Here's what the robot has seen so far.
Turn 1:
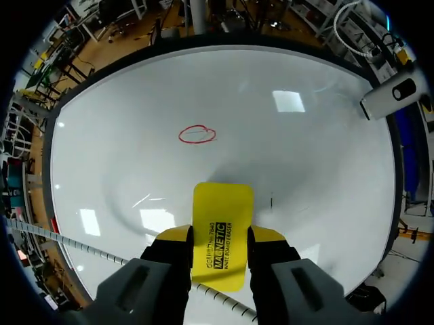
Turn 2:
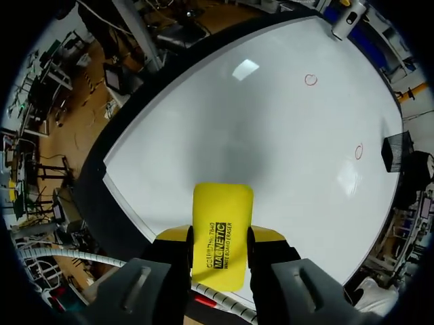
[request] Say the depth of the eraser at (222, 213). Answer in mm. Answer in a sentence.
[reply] The eraser at (222, 213) has a depth from the camera of 98 mm.
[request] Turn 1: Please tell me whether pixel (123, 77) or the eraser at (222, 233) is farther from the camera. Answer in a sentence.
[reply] Given pixel (123, 77) and the eraser at (222, 233), the farther one from the lens is pixel (123, 77).
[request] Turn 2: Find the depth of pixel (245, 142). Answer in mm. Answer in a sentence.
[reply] The distance between the lens and pixel (245, 142) is 180 mm.
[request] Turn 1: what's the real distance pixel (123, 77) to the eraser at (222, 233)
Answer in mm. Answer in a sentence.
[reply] The straight-line distance between pixel (123, 77) and the eraser at (222, 233) is 265 mm.
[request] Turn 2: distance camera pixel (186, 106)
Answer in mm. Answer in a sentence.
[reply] The estimated depth of pixel (186, 106) from the camera is 185 mm.
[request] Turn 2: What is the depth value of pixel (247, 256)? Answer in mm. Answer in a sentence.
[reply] The camera sees pixel (247, 256) at a depth of 85 mm.
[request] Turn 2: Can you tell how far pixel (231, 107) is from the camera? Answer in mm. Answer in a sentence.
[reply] The range from the camera to pixel (231, 107) is 184 mm.
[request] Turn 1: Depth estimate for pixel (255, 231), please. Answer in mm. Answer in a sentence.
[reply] The distance between the lens and pixel (255, 231) is 90 mm.
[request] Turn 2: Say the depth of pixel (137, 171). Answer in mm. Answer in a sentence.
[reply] Measured from the camera, pixel (137, 171) is 181 mm away.
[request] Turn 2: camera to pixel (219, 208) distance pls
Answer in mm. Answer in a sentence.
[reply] Relative to the camera, pixel (219, 208) sits at a depth of 99 mm.
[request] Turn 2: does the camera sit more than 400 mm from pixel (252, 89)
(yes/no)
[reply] no
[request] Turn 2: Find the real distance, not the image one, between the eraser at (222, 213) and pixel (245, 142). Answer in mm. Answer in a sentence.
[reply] The direct distance between the eraser at (222, 213) and pixel (245, 142) works out to 109 mm.
